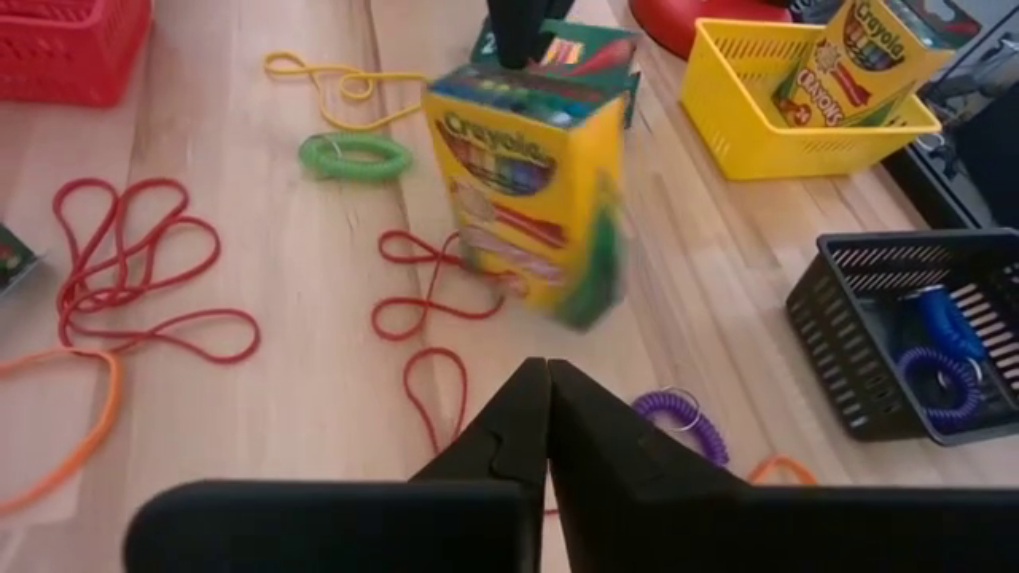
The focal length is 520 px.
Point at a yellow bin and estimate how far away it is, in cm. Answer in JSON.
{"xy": [749, 53], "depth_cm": 38.7}
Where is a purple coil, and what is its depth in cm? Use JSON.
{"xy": [663, 400], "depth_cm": 25.6}
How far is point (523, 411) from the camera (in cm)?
7.9
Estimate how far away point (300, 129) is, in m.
0.305
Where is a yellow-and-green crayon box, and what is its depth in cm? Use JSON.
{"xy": [526, 128], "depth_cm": 17.4}
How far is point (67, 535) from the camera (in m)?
0.184
